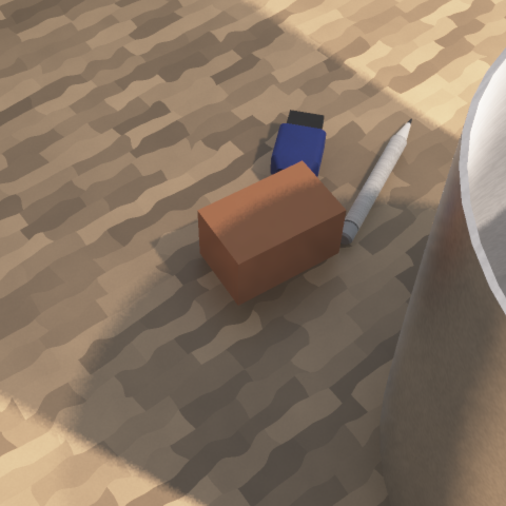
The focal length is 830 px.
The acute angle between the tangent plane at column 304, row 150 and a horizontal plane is 0 deg.
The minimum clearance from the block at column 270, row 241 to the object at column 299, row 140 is 1 centimeter.
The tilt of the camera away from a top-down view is 36 deg.
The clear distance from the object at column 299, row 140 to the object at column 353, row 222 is 2 centimeters.
